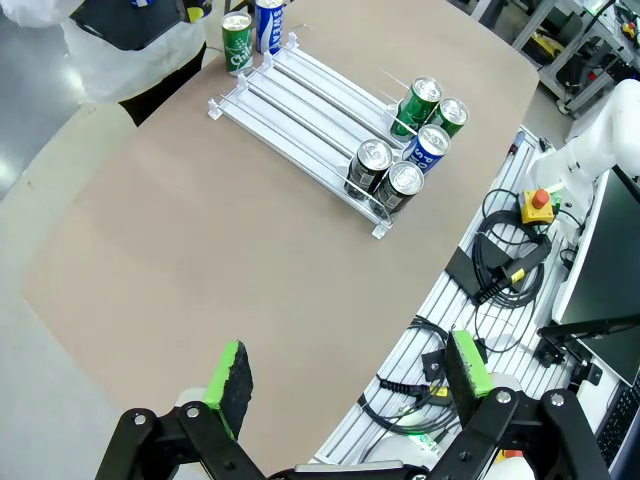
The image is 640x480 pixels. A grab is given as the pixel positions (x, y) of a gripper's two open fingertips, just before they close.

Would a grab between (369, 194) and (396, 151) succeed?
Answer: Yes

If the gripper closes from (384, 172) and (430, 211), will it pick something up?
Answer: No

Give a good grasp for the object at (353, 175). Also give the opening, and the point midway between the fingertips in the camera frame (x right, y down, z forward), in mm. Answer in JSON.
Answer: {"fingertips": [[342, 155], [396, 159]], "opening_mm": 84, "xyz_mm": [75, -129, 525]}

